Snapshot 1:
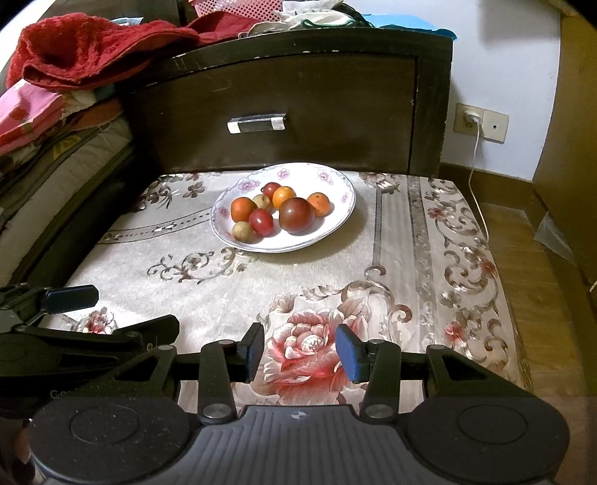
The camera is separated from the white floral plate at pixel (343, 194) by 33.4cm.
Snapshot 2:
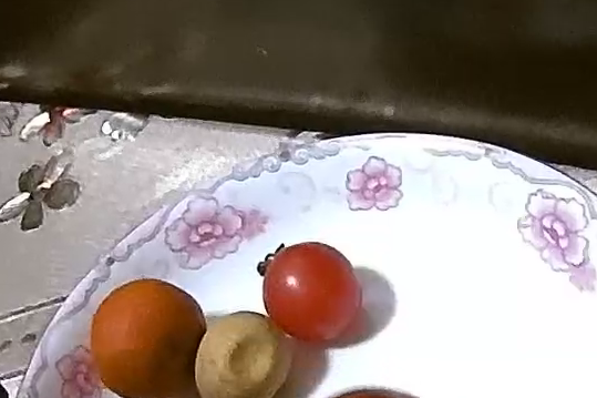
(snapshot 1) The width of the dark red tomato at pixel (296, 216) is 4.0cm.
